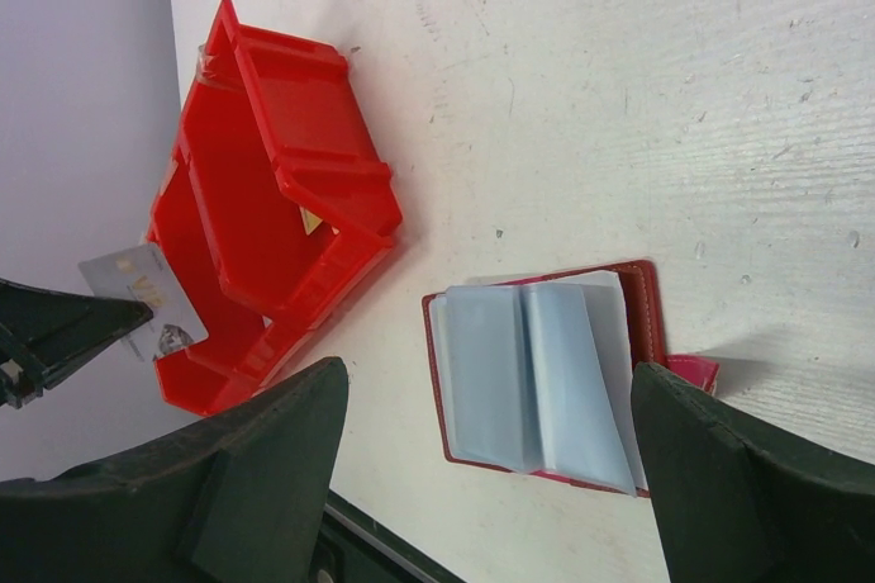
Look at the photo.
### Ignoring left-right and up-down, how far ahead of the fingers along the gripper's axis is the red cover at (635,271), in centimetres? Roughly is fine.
8

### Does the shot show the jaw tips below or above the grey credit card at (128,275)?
below

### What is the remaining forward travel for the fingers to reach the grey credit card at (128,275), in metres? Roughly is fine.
0.19

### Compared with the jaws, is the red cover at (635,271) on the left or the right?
right

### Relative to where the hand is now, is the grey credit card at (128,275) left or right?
left

